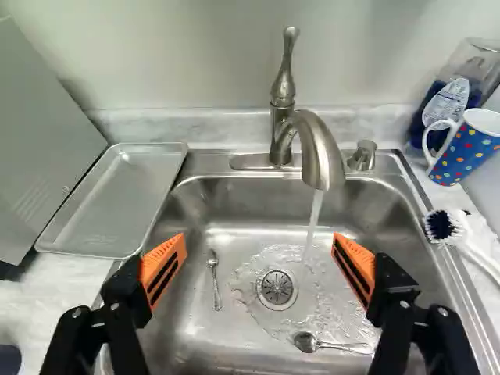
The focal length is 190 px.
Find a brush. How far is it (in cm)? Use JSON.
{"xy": [446, 226], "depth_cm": 31.5}
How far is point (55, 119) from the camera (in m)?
0.383
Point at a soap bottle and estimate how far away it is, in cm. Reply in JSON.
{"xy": [449, 101], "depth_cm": 35.4}
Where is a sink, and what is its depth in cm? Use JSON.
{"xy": [383, 207], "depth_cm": 42.8}
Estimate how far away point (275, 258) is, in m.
0.546
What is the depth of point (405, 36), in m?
0.342
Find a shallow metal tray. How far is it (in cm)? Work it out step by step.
Position in the image: (118, 198)
Edges: (80, 255), (164, 143)
Span in pixels = √((164 - 80)² + (255 - 143)²) = 140 px
Real span ≈ 32.4 cm
Depth = focal length × real span / span in pixels = 190 × 32.4 / 140 = 44.0 cm
